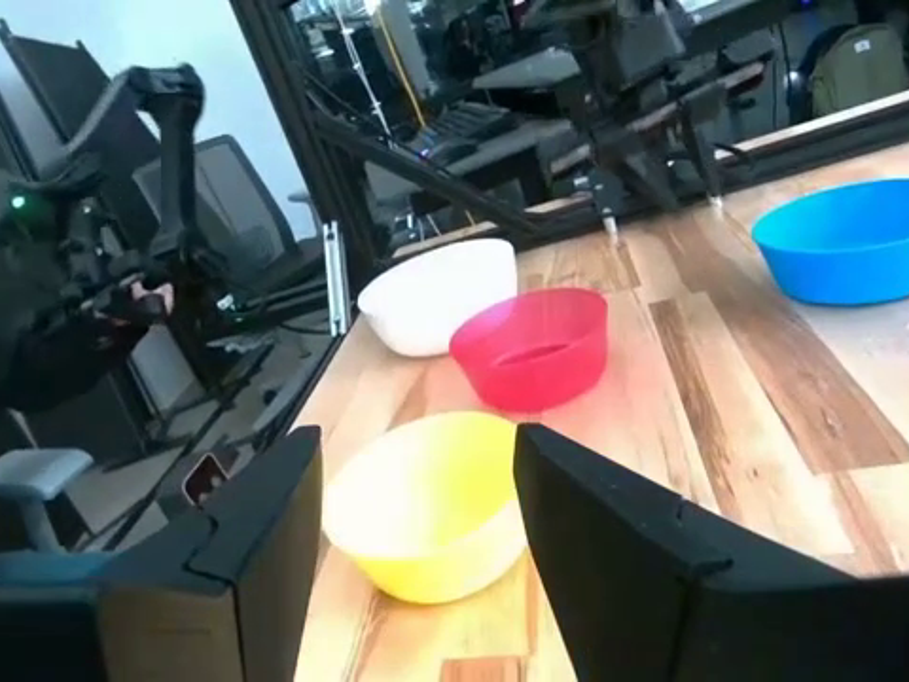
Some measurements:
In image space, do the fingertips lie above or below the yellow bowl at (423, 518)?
Above

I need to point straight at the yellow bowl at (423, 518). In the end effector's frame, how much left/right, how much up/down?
22 mm to the right, then 180 mm down

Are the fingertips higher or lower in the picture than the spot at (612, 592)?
Higher

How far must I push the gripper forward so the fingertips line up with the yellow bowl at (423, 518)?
Around 225 mm

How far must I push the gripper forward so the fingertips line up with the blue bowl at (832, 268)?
Around 288 mm

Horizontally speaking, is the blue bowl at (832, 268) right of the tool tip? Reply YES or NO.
YES

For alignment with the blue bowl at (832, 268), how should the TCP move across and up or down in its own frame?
286 mm to the right, then 36 mm down

